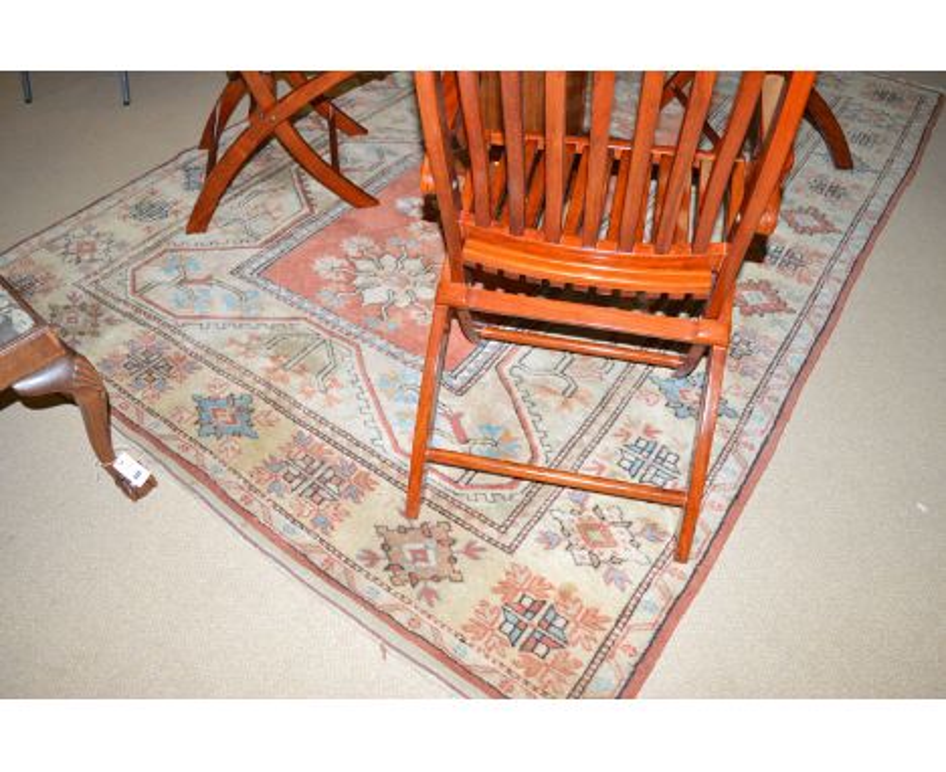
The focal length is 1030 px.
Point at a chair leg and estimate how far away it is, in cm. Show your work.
Location: (702, 449)
Edges: (682, 562), (720, 346)
Apparent size = √((720 - 682)² + (562 - 346)²) = 219 px
Actual size ≈ 36.8 cm
Depth = focal length × actual size / apparent size = 1030 × 36.8 / 219 = 173.1 cm
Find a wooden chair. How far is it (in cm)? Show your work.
Location: (595, 243)
Edges: (417, 514), (696, 73)
Apparent size = √((696 - 417)² + (514 - 73)²) = 522 px
Actual size ≈ 79.2 cm
Depth = focal length × actual size / apparent size = 1030 × 79.2 / 522 = 156.3 cm
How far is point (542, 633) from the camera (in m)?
1.804
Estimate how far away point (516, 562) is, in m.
1.893
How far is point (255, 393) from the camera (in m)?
2.175
